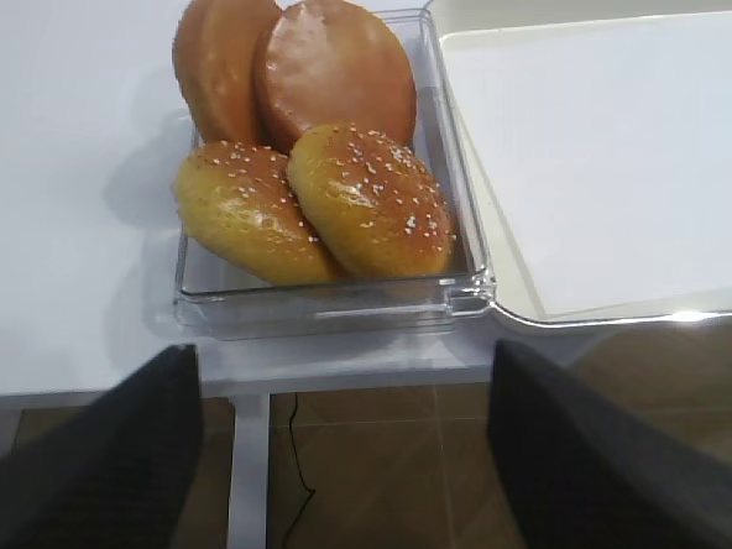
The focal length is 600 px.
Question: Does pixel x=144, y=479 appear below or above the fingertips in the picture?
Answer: below

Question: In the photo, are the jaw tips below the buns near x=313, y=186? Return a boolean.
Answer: true

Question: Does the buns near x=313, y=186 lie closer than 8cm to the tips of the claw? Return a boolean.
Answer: false

